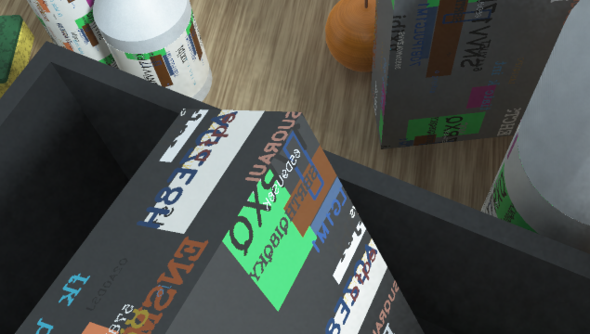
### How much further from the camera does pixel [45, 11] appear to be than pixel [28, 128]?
by 10.6 cm

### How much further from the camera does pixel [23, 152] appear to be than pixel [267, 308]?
by 14.1 cm

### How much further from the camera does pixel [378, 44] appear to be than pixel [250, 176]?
by 23.3 cm

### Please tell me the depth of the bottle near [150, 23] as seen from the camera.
Somewhere near 45.3 cm.

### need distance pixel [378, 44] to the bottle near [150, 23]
About 15.8 cm.

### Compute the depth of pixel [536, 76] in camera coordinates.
I'd estimate 44.3 cm.

